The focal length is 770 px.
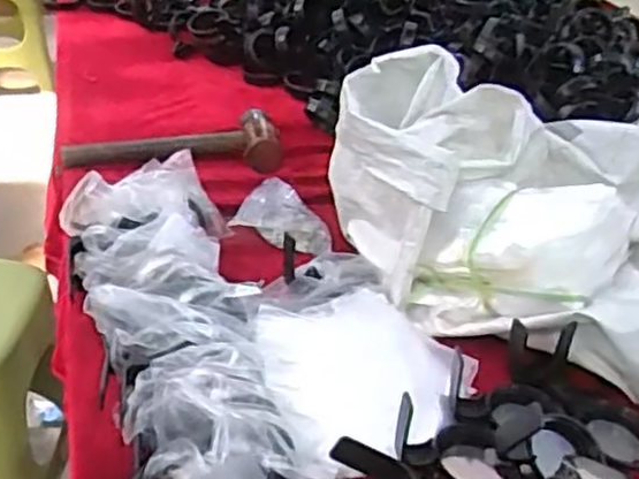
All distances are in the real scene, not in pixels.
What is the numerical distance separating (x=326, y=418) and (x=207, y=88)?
786 millimetres

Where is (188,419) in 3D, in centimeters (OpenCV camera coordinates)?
(-9.9, 13.6, 58.0)

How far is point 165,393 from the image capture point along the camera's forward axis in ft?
1.914

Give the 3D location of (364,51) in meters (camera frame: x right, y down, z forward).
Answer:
(0.074, -0.313, 1.293)

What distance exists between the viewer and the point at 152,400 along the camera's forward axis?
1.925 feet

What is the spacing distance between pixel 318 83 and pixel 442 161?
0.481 metres

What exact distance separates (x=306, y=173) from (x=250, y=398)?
0.512m

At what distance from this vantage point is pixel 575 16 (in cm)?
126.3

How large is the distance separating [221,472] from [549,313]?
1.163 feet

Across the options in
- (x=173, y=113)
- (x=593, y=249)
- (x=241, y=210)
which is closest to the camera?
(x=593, y=249)

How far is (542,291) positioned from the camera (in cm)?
72.2

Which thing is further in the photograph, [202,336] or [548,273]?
[548,273]

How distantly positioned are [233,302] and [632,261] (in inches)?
16.21

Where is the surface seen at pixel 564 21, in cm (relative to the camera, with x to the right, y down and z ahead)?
(39.4, -35.2, 126.8)

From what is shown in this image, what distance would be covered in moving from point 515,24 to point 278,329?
771 millimetres

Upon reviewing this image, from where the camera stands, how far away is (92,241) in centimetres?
75.7

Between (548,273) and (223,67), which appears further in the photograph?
(223,67)

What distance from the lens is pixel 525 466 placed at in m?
0.639

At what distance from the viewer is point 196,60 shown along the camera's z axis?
1369 mm

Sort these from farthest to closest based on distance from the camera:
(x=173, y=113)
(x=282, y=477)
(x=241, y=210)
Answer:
1. (x=173, y=113)
2. (x=241, y=210)
3. (x=282, y=477)

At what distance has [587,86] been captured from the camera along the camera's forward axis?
112.5 centimetres

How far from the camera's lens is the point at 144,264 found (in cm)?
71.7

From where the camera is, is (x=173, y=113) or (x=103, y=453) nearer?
(x=103, y=453)
